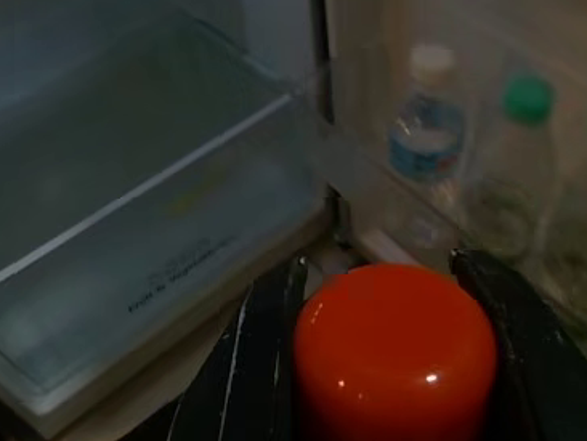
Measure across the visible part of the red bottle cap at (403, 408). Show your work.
True size ≈ 2.1 cm
Endpoints: (299, 412), (485, 406)
Size in pixels = √((485 − 299)² + (412 − 406)²) = 186 px
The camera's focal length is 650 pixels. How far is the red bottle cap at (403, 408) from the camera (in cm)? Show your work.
Depth = focal length × true size / size in pixels = 650 × 2.1 / 186 = 7.3 cm
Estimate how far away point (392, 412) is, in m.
0.07
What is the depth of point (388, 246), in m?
0.74
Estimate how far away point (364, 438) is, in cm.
7.1
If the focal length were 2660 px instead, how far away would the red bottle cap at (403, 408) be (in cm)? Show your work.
Depth = focal length × true size / size in pixels = 2660 × 2.1 / 186 = 30.0 cm
